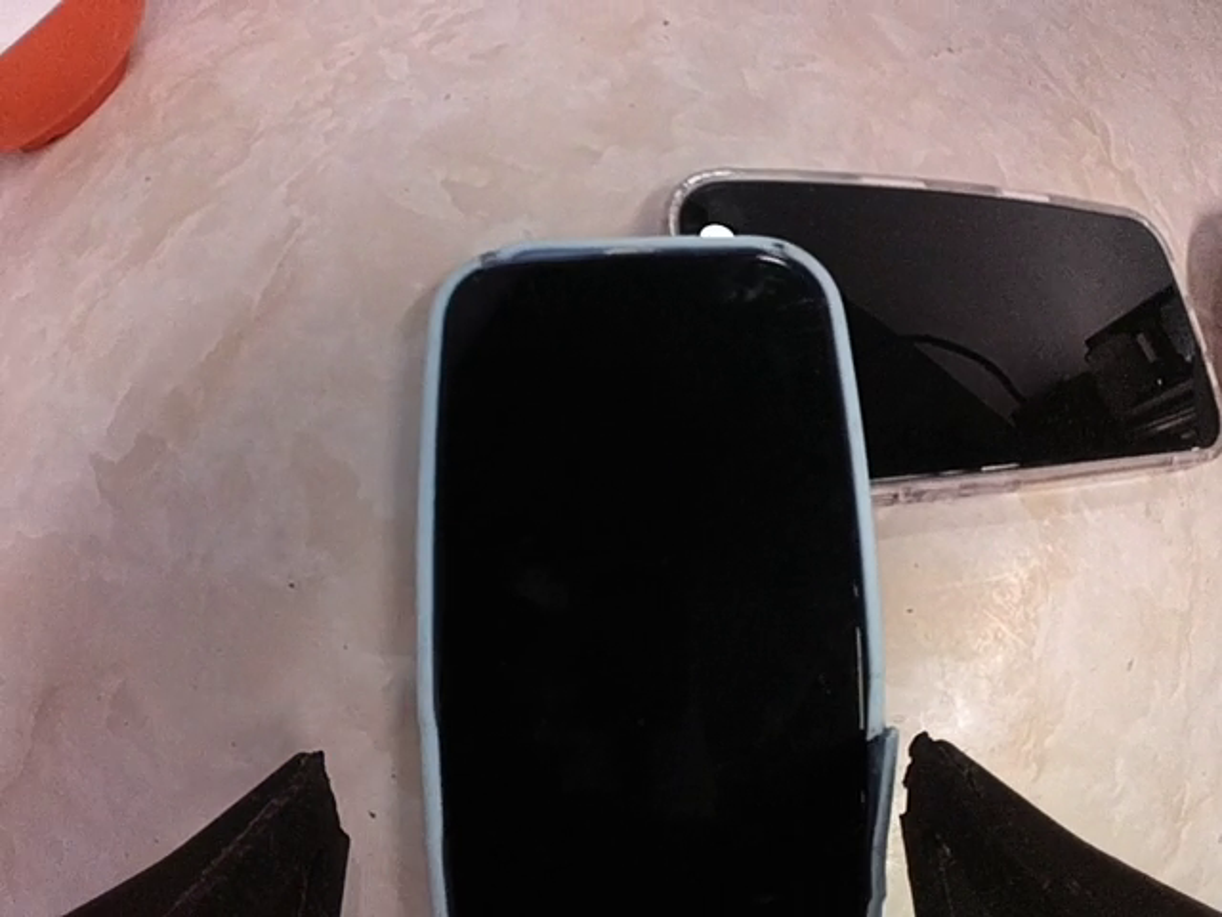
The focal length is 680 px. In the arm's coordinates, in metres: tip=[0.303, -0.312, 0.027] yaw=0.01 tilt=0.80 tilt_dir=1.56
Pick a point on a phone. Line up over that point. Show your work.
Phone: pixel (1024, 335)
Where the gripper would land: (620, 786)
Gap right in the picture ~ 0.093 m
Gap up in the picture ~ 0.085 m
Picture right, in the arm's axes = (cos(yaw), sin(yaw)) = (cos(0.01), sin(0.01)) = (1.000, 0.010)
Picture up, in the arm's axes = (-sin(yaw), cos(yaw)) = (-0.010, 1.000)
Move = gap right * picture right + gap up * picture up = 0.093 * (1.000, 0.010) + 0.085 * (-0.010, 1.000) = (0.092, 0.086) m
Goal = tip + move = (0.303, -0.312) + (0.092, 0.086) = (0.395, -0.226) m
Distance to move = sqrt(0.092**2 + 0.086**2) = 0.126 m
Already lined up (within 0.02 m)? 0.126 >= 0.02, so no
